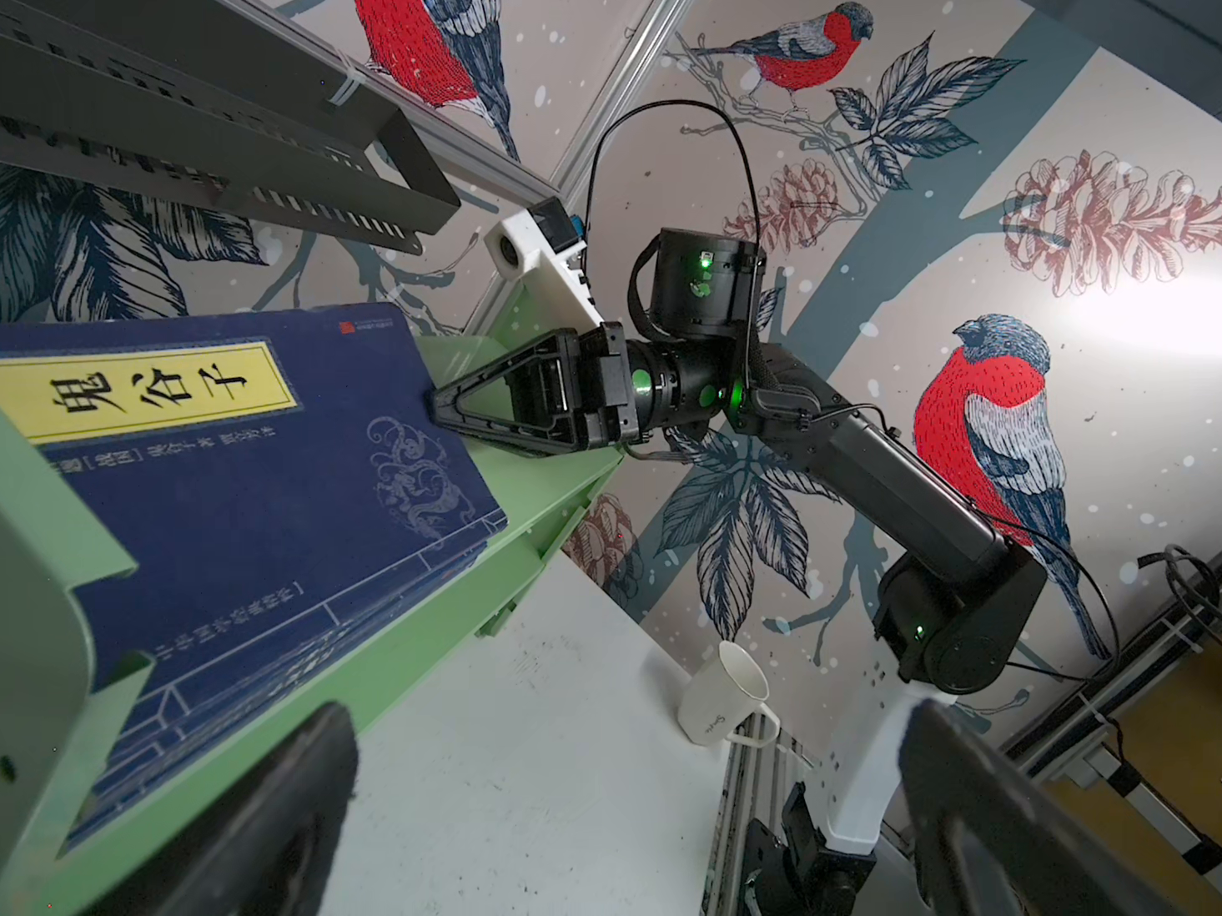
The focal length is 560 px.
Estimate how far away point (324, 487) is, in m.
0.23
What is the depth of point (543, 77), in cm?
75.1
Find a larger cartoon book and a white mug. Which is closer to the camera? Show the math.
Larger cartoon book: pixel (242, 438), depth ≈ 21.2 cm
White mug: pixel (726, 695), depth ≈ 72.1 cm
Depths: 21.2 < 72.1
Closer: larger cartoon book
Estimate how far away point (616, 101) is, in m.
0.87
